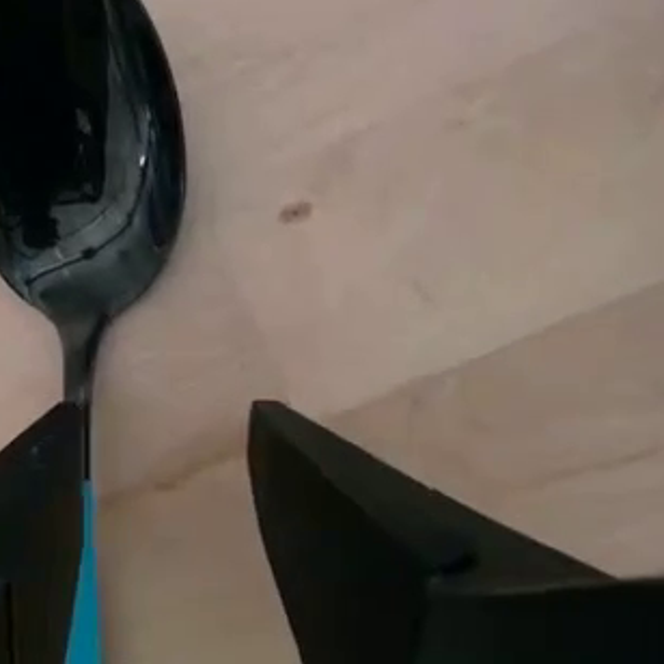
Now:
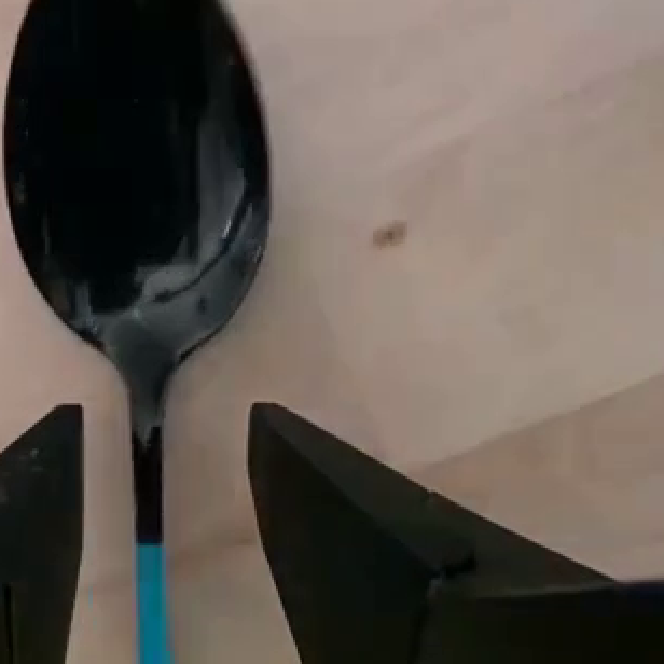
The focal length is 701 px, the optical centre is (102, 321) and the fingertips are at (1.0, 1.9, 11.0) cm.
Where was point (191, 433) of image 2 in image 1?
[119, 383]
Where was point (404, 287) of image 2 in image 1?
[309, 257]
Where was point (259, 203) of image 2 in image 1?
[177, 181]
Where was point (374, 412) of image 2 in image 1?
[285, 365]
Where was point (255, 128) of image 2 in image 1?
[171, 117]
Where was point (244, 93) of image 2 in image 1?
[160, 83]
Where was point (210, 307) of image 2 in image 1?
[134, 273]
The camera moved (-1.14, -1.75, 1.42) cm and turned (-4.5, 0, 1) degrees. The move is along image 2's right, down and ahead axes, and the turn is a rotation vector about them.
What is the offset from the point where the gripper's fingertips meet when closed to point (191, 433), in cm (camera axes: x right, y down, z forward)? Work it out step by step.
In image 1: (119, 383)
Lens distortion: small
With the camera's turn undone = (119, 383) rotated by (4.5, 0, -1) degrees = (120, 327)
Disparity in y = 327 - 433 = -106 px
Pixels from centre = 327 - 321 = 6 px
Depth = (focal length * move down - pixels from centre * move ahead) / disparity = (701 * (-1.75) - 6 * 1.42) / (-106) = (-1226.75 - 8.52) / (-106) = -1235.27 / (-106) = 11.7 cm
Right of the camera = (x - centre x) * depth / focal length = (191 - 102) * 11.7 / 701 = 1.5 cm
Down from the camera = (y - centre y) * depth / focal length = (433 - 321) * 11.7 / 701 = 1.9 cm
From the fingertips = (right, down, depth) - fingertips = (1.5, 1.9, 11.7) - (1.0, 1.9, 11.0) = (0.5, 0.0, 0.7) cm
Between the fingers? maybe
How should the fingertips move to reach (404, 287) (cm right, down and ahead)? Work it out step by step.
In image 1: (309, 257)
Lens distortion: small
With the camera's turn undone = (309, 257) rotated by (4.5, 0, -1) degrees = (310, 197)
Disparity in x = 310 - 404 = -94 px
Pixels from centre = 310 - 102 = 208 px
Depth = (focal length * move right - pixels from centre * move ahead) / disparity = (701 * (-1.14) - 208 * 1.42) / (-94) = (-799.14 - 295.36) / (-94) = -1094.5 / (-94) = 11.6 cm
Right of the camera = (x - centre x) * depth / focal length = (404 - 102) * 11.6 / 701 = 5.0 cm
Down from the camera = (y - centre y) * depth / focal length = (287 - 321) * 11.6 / 701 = -0.6 cm
From the fingertips = (right, down, depth) - fingertips = (5.0, -0.6, 11.6) - (1.0, 1.9, 11.0) = (4.0, -2.5, 0.6) cm
Between the fingers? no
